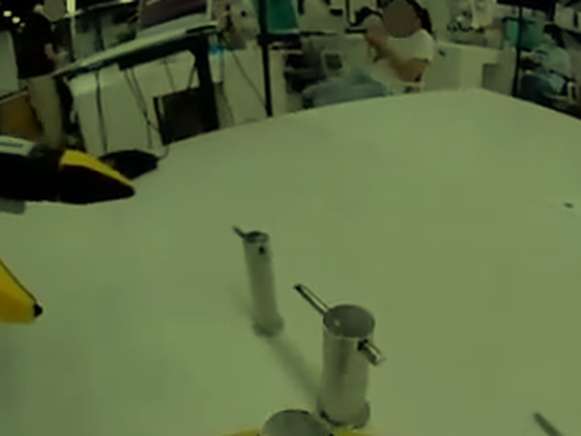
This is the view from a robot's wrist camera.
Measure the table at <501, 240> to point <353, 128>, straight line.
About 34.4 centimetres.
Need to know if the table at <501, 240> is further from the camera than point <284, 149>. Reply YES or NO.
NO.
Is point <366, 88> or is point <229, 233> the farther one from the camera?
Point <366, 88>.
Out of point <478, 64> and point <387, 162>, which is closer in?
Point <387, 162>.
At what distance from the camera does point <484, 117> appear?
About 65.8 centimetres.
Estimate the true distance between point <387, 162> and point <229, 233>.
About 22.3 centimetres.
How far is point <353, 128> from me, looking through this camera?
About 58.4 centimetres.
